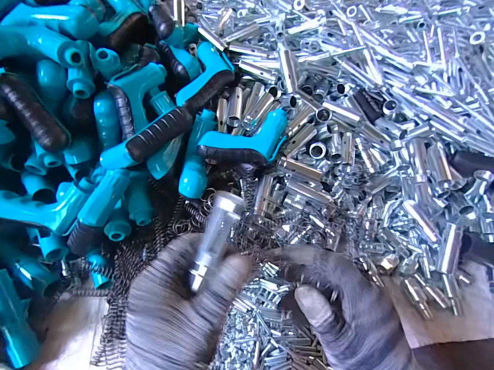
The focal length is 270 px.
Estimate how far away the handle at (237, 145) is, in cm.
40.3
